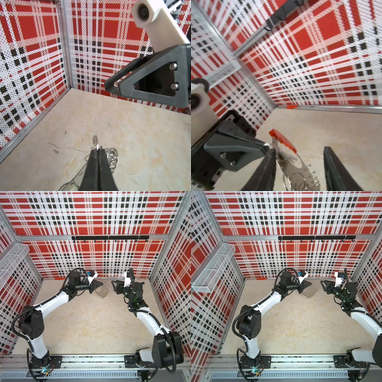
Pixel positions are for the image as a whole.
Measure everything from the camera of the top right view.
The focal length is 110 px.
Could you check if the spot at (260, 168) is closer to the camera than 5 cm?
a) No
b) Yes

a

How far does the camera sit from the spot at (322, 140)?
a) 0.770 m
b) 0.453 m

b

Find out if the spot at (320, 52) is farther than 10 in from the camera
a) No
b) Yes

b

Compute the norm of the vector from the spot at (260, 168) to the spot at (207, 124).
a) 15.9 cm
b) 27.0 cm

a

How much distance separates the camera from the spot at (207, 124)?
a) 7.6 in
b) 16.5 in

a

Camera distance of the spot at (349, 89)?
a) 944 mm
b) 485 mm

b

